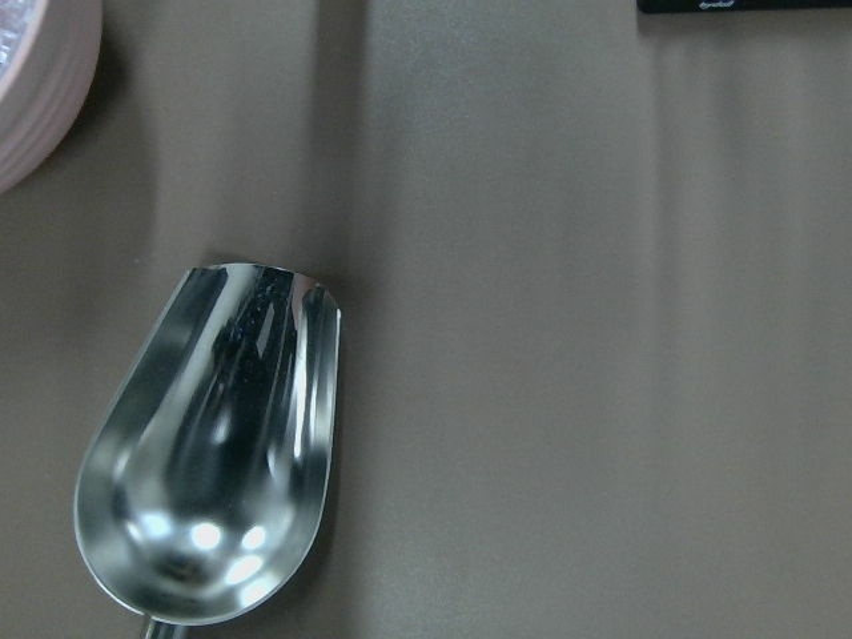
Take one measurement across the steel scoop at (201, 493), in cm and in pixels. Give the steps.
Actual span ≈ 14.8 cm
Opposite edges: (141, 613), (309, 278)
Span in pixels = √((309 − 141)² + (613 − 278)²) = 375 px
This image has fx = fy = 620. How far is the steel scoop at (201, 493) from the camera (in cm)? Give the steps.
Depth = focal length × actual span / span in pixels = 620 × 14.8 / 375 = 24.5 cm
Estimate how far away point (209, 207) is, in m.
0.28
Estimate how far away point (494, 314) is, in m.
0.28
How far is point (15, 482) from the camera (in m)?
0.28
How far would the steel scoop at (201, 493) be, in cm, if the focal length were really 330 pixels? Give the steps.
Depth = focal length × actual span / span in pixels = 330 × 14.8 / 375 = 13.0 cm
